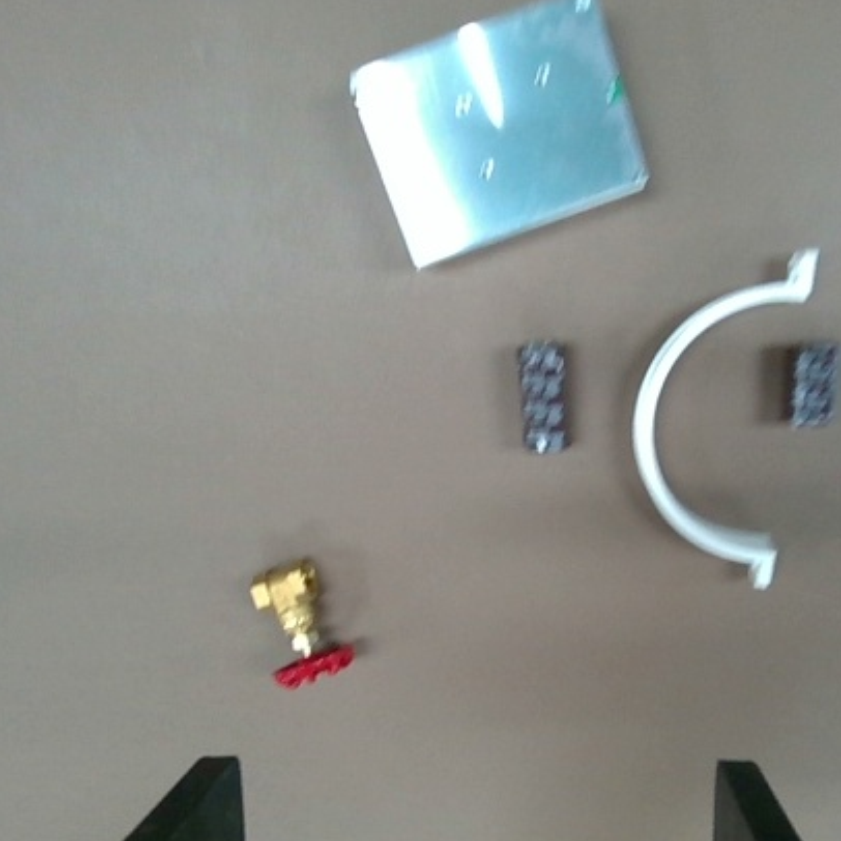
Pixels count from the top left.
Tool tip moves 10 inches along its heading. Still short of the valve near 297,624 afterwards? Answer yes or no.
yes

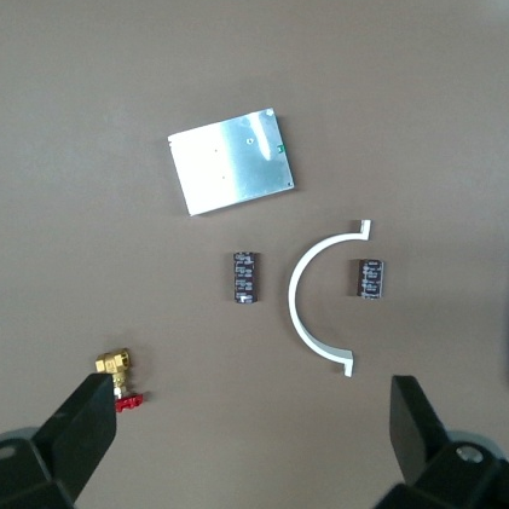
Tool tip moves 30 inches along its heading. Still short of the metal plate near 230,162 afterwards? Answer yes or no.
no

